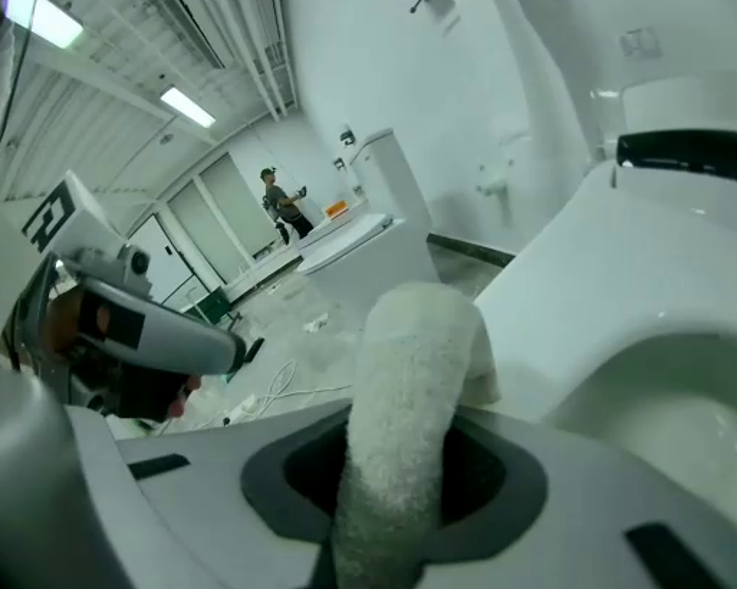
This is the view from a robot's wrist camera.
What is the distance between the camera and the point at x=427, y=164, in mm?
about 980 millimeters
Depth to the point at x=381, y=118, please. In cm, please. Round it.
about 110 centimeters
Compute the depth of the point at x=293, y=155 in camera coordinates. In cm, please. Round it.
about 351 centimeters
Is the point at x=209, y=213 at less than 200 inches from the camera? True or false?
true
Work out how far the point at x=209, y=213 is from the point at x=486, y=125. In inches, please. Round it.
about 187 inches
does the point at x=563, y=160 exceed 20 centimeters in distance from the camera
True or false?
true
